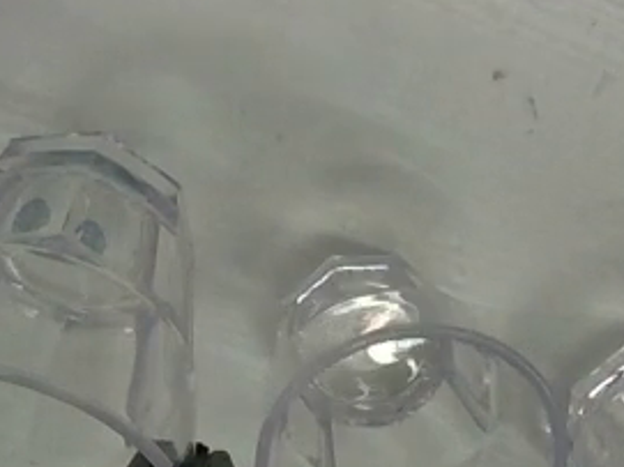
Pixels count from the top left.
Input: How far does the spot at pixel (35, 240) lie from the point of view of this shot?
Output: Its depth is about 22.8 centimeters.
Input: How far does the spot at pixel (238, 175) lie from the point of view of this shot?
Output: Its depth is about 23.4 centimeters.
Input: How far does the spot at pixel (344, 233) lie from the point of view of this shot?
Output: Its depth is about 24.1 centimeters.
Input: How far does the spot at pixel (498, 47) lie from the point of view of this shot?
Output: Its depth is about 23.1 centimeters.
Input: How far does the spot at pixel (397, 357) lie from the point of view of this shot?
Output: Its depth is about 25.2 centimeters.
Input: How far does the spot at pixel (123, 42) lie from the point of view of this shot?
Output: Its depth is about 22.2 centimeters.
